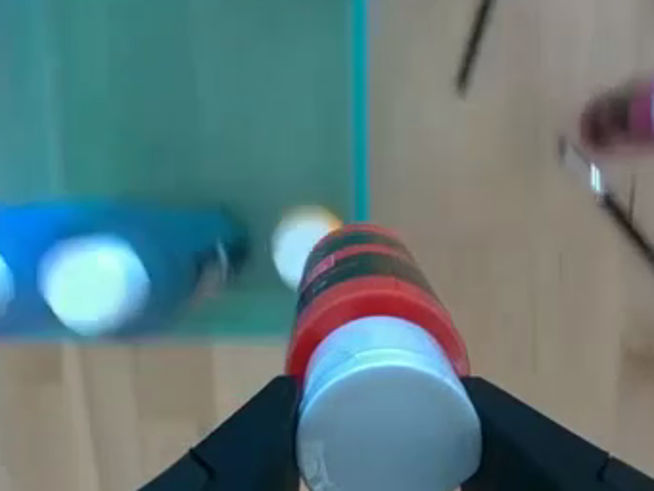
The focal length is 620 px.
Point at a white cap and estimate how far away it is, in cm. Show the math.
Location: (93, 271)
Edges: (50, 305), (141, 259)
Size in pixels = √((141 − 50)² + (305 − 259)²) = 102 px
Actual size ≈ 3.2 cm
Distance = focal length × actual size ÷ size in pixels = 620 × 3.2 ÷ 102 = 19.5 cm
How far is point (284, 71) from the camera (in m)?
0.338
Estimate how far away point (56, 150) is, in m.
0.353
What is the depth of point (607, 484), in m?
0.067
